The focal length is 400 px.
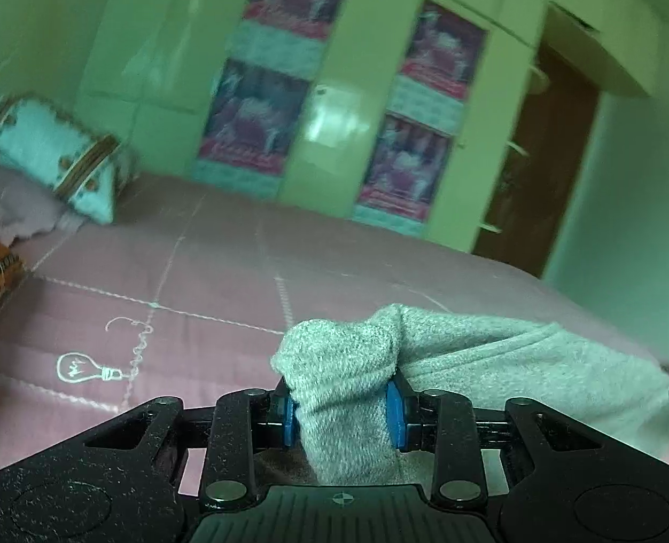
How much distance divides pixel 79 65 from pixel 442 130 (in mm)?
1682

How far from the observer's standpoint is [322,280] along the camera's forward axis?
0.536 metres

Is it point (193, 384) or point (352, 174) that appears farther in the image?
point (352, 174)

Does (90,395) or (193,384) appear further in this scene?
(193,384)

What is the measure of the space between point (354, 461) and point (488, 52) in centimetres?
217.2

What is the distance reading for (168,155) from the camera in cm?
154.6

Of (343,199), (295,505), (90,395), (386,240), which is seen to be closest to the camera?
(295,505)

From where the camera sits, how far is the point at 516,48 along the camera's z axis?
1773mm

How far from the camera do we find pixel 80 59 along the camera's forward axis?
1180 millimetres

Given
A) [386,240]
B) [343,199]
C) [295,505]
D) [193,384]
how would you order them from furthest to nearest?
[343,199] > [386,240] > [193,384] > [295,505]

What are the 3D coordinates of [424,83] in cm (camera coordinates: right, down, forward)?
(42.2, -90.5, 173.6)

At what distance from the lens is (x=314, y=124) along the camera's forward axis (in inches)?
66.12

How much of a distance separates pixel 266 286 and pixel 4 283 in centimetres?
28.4

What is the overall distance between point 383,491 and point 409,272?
0.681m

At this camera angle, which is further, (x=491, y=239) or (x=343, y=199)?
(x=491, y=239)

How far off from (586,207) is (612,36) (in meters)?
1.380

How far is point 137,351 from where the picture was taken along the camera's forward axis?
0.859 feet

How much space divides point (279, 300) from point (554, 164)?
9.602 feet

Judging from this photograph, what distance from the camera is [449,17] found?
1634mm

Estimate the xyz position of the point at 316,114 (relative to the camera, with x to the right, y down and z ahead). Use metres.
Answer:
(-0.084, -0.690, 1.668)

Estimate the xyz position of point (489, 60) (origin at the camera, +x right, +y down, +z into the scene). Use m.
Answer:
(0.794, -1.107, 1.765)

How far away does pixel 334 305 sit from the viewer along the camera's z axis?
0.459m

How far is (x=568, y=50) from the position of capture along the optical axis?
217.8 cm
